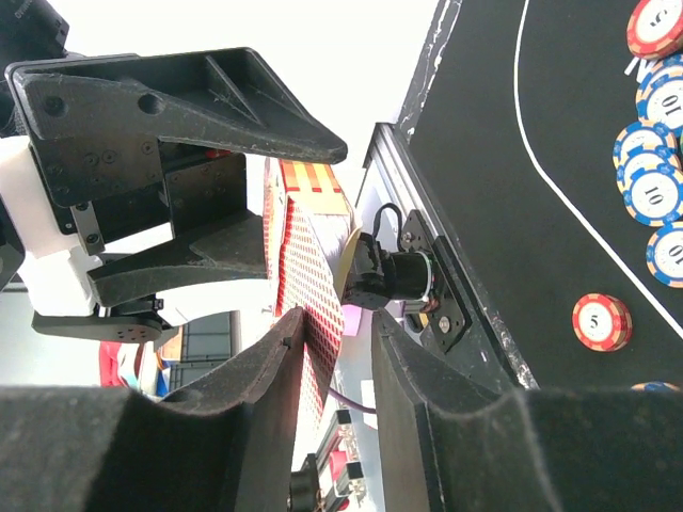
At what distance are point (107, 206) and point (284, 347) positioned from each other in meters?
0.153

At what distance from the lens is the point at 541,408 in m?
0.033

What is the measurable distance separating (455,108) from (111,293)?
0.431 m

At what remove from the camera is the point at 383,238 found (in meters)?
0.712

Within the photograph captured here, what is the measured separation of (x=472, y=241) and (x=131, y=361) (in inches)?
95.70

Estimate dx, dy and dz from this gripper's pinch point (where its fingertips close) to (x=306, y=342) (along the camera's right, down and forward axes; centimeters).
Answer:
(-1.1, 1.0, 0.1)

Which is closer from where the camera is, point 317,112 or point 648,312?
point 648,312

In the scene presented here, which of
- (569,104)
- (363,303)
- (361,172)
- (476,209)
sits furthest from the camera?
(361,172)

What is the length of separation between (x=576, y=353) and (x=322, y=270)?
10.93 inches

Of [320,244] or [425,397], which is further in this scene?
[320,244]

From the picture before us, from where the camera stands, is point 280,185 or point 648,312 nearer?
point 280,185

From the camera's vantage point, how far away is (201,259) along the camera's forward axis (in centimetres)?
22.3

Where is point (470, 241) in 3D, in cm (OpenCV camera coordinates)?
(14.3, -2.1, 46.8)

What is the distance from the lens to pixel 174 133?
0.561 feet

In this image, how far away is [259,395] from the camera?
0.237 ft

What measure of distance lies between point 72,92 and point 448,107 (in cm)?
44.6

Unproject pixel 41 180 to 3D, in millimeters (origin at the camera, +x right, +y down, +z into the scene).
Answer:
(-136, -36, 187)

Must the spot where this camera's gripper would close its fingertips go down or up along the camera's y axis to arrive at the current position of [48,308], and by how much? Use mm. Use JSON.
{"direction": "down", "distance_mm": 29}

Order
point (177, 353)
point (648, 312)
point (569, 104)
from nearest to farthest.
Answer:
point (648, 312), point (569, 104), point (177, 353)

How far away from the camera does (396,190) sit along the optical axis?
0.664 m

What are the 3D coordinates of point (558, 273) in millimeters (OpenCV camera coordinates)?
(179, 11, 344)

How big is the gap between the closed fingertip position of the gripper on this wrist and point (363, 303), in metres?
0.356

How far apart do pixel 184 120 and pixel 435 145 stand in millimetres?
426

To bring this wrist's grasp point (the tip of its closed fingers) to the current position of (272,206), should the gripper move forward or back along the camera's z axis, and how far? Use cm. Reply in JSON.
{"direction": "forward", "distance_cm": 4.3}

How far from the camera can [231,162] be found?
0.225 m

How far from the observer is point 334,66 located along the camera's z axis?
2.073 ft

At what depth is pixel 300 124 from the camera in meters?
0.187
